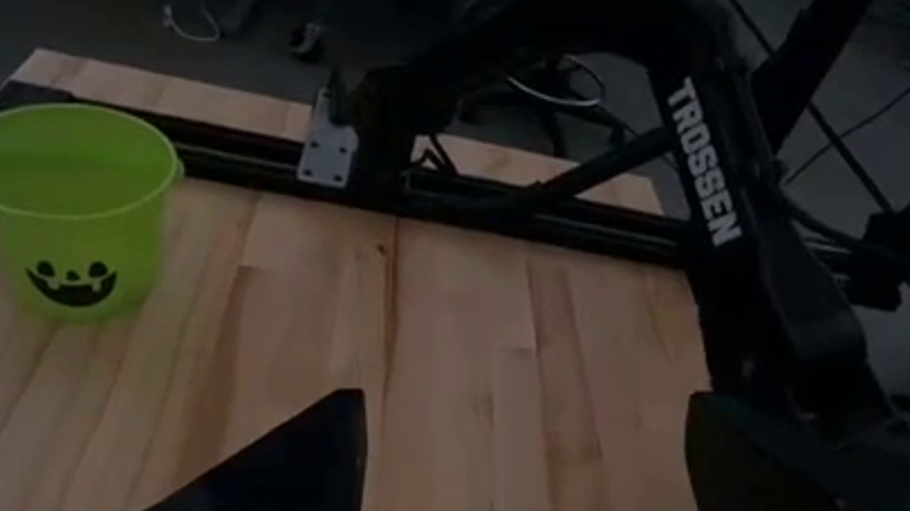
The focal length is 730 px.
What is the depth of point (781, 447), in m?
0.086
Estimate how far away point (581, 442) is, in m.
0.618
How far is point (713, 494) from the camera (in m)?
0.098
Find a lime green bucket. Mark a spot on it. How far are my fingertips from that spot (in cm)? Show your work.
Where the fingertips would meet: pixel (536, 428), depth ~ 11.0 cm
Lime green bucket: pixel (63, 171), depth ~ 57.9 cm
Ahead = object depth - fingertip depth = 57.9 - 11.0 = 46.9 cm
Right of the fingertips ~ -33.5 cm
Down from the fingertips ~ -12.4 cm
Straight-line distance = sqrt(ahead**2 + right**2 + down**2) = sqrt(46.9**2 + (-33.5)**2 + (-12.4)**2) = 59.0 cm
